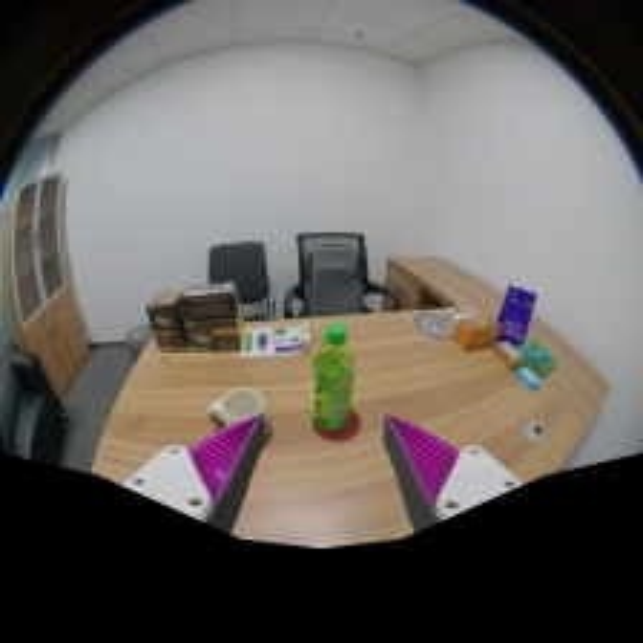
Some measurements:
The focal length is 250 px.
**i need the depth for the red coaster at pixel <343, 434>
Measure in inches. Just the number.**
16.3

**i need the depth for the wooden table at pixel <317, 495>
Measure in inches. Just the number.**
12.2

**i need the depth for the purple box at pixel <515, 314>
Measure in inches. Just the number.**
24.4

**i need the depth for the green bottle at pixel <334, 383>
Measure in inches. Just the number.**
14.5

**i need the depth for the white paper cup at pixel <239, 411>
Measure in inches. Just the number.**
16.4

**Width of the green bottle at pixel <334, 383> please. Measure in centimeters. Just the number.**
5.2

